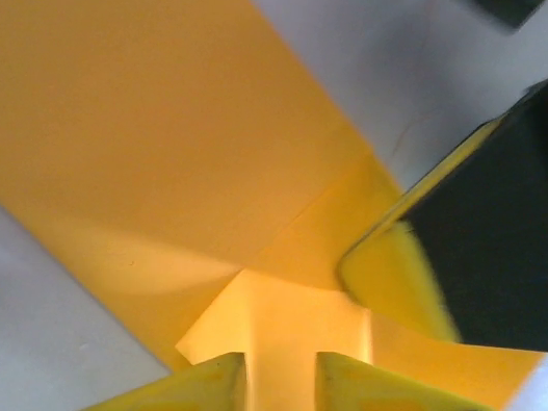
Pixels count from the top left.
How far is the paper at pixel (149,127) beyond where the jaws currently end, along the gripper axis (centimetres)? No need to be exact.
5

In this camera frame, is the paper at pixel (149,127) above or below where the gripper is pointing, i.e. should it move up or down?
up

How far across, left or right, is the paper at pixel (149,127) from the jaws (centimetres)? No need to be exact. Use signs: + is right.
-4

